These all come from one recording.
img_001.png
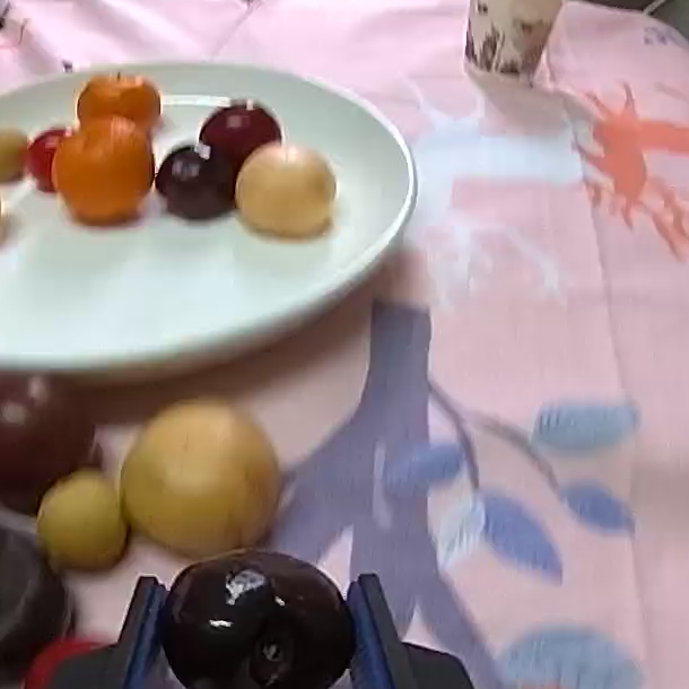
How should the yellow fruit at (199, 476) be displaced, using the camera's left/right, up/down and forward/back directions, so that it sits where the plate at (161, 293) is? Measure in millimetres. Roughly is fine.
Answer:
Left 23 mm; up 65 mm; forward 82 mm.
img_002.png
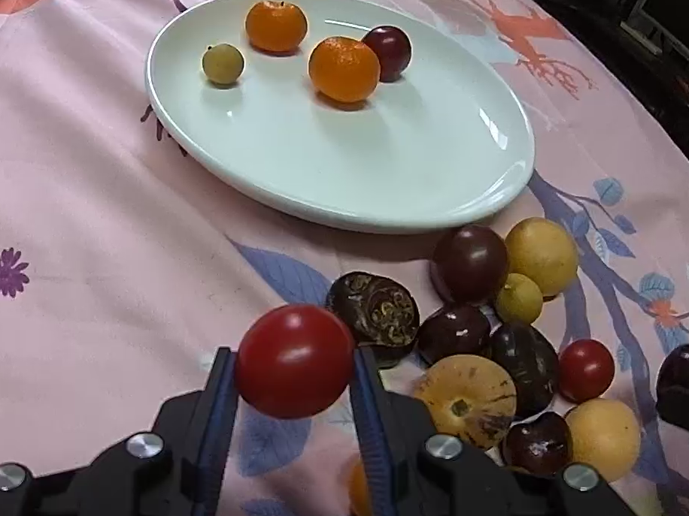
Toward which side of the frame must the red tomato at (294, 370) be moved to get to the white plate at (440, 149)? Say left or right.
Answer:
Right.
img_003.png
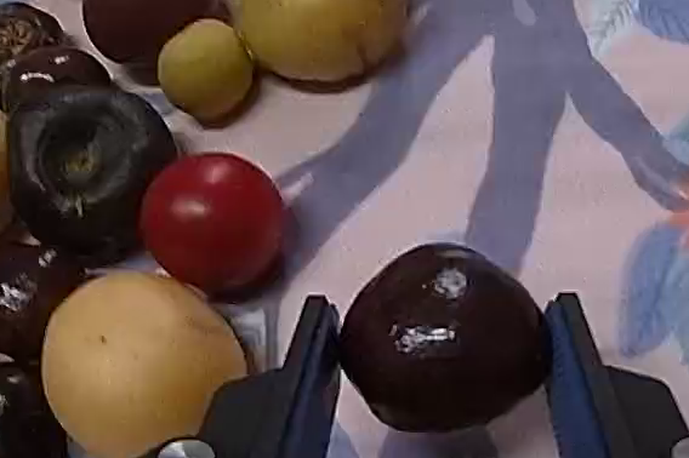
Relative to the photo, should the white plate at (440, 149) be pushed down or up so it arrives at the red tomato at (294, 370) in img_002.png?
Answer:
Down.
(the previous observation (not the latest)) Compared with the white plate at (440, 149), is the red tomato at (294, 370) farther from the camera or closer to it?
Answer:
Closer.
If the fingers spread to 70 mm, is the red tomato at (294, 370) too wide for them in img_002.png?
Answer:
No.
